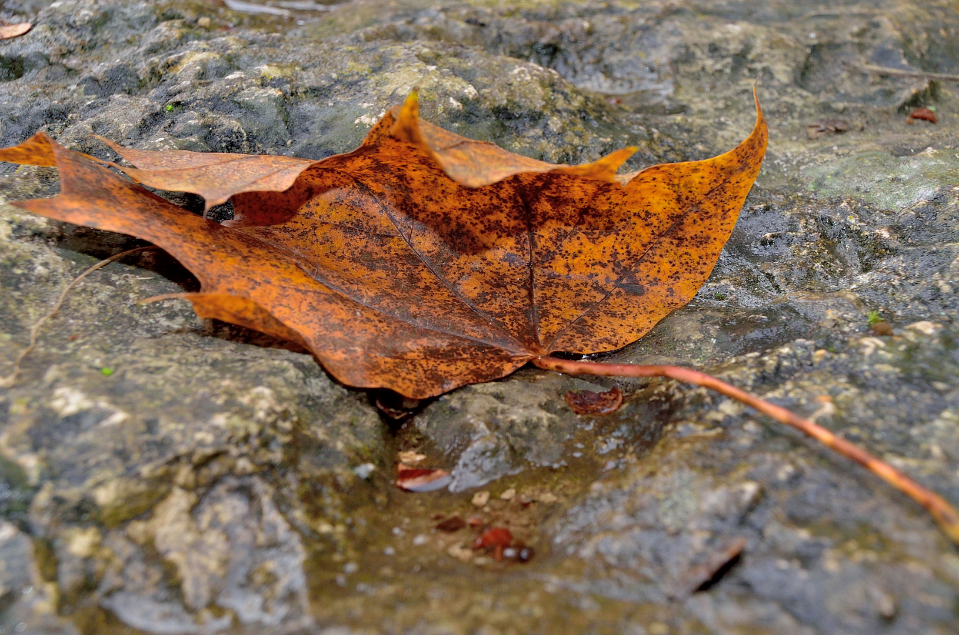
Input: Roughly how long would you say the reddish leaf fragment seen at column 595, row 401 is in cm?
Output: About 1.2 centimetres
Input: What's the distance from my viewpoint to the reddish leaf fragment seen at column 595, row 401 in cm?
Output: About 17.9 centimetres
